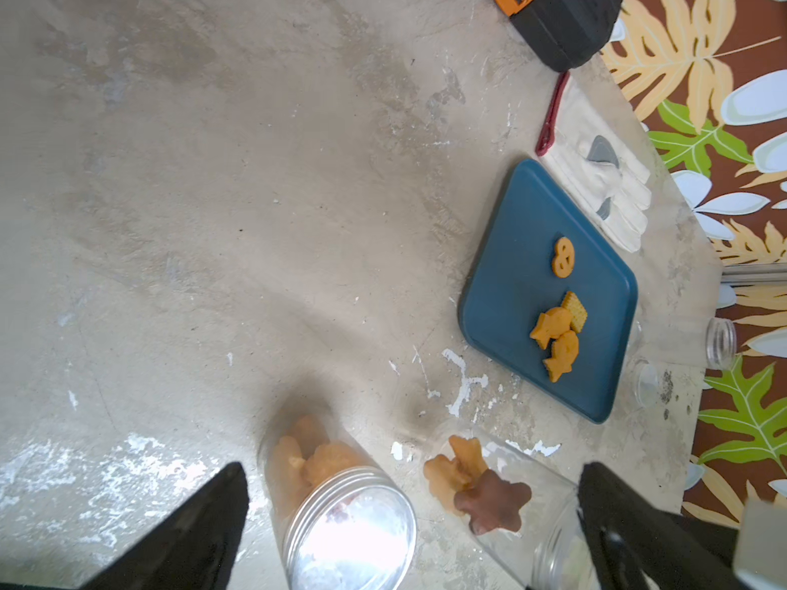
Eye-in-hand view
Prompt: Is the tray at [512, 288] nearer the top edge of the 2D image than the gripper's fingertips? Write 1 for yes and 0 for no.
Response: 1.

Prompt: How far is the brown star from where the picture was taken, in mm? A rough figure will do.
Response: 229 millimetres.

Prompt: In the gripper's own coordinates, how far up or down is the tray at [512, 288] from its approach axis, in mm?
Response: Down: 83 millimetres.

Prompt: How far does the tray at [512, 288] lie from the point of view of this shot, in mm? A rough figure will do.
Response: 387 millimetres.

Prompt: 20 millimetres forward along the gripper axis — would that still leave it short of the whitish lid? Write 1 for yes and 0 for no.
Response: 1

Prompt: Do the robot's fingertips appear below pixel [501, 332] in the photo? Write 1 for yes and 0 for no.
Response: 1.

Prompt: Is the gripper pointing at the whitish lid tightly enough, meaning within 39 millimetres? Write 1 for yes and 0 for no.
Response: 0

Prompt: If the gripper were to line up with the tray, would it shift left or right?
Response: Right.

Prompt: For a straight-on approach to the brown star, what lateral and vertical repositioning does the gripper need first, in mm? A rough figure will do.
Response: Right: 55 millimetres and down: 132 millimetres.

